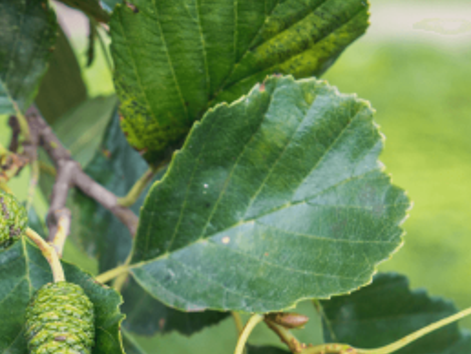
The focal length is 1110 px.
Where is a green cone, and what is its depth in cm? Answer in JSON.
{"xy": [61, 334], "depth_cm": 21.2}
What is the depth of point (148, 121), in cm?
25.6
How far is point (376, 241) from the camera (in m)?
0.228
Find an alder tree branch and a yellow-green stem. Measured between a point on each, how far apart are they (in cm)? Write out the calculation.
Alder tree branch: pixel (70, 177), depth ≈ 27.3 cm
Yellow-green stem: pixel (415, 334), depth ≈ 24.9 cm
Offset in the image plane ≈ 8.9 cm
Depth offset = 27.3 - 24.9 = 2.4 cm
Total distance = sqrt(offset in the image plane^2 + depth offset^2) = sqrt(8.9^2 + 2.4^2) = 9.2 cm
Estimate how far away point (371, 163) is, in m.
0.231
